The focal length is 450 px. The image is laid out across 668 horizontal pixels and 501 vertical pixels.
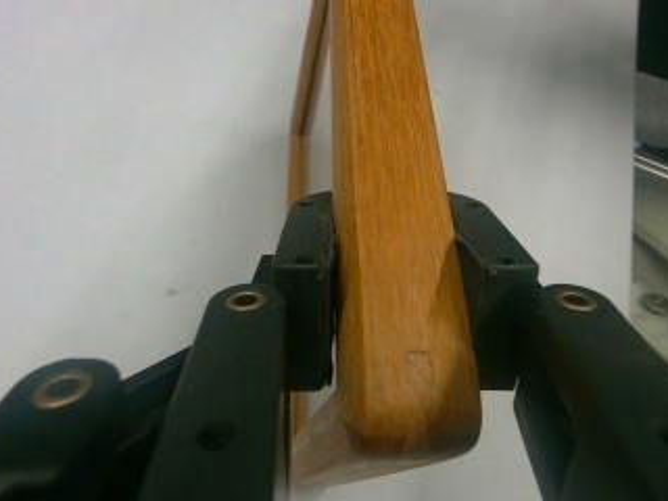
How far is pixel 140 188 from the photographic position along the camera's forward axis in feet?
0.734

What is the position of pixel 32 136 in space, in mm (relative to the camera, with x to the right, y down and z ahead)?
(-150, -57, 232)

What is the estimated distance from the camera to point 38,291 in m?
0.192

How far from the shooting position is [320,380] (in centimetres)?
8.2

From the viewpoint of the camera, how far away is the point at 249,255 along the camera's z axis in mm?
211

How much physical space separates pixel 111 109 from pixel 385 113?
20.8cm

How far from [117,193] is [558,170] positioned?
242mm

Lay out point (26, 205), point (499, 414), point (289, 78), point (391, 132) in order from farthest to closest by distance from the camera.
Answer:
1. point (289, 78)
2. point (26, 205)
3. point (499, 414)
4. point (391, 132)

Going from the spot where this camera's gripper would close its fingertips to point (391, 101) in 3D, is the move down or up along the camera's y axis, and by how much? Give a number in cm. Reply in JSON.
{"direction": "up", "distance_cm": 2.6}

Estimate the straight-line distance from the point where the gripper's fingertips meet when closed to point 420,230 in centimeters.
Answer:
2.8

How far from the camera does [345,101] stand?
0.093 m

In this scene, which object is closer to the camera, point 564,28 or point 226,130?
point 226,130

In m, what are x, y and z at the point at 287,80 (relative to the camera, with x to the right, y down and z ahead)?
(-0.028, -0.103, 0.275)

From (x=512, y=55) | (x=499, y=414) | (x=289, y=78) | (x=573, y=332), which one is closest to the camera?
(x=573, y=332)

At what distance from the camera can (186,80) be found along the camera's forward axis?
265 mm

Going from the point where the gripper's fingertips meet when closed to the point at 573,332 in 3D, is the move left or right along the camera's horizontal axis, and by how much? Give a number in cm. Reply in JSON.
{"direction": "right", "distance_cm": 2.5}

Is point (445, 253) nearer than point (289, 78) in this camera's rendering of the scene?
Yes

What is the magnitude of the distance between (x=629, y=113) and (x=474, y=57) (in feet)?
0.371

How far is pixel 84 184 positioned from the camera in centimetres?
22.1

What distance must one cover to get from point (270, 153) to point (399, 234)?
0.179 m

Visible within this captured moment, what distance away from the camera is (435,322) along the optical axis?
0.074 m

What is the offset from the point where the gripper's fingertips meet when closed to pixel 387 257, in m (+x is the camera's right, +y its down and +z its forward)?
(-0.001, 0.006, -0.031)

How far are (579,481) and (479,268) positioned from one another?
1.32 inches

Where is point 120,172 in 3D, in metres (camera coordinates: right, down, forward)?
(-0.105, -0.038, 0.227)

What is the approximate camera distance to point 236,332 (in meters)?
0.069

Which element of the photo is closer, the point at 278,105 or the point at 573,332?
the point at 573,332

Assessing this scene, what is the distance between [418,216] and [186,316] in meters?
0.141
